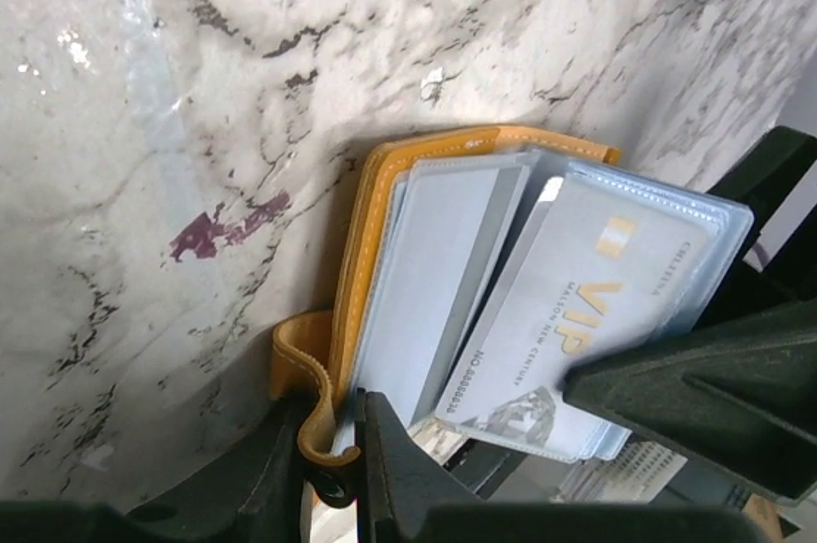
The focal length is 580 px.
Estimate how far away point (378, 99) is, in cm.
11.3
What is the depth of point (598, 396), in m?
0.180
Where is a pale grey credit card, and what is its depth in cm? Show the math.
Pixel: (600, 281)
Edges: (505, 445), (638, 199)
Apparent size = sqrt((638 - 505)^2 + (445 - 199)^2) = 280 px
True size: about 9.1 cm
Depth = focal length * true size / apparent size = 580 * 9.1 / 280 = 18.9 cm
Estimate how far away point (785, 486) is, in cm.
18.1
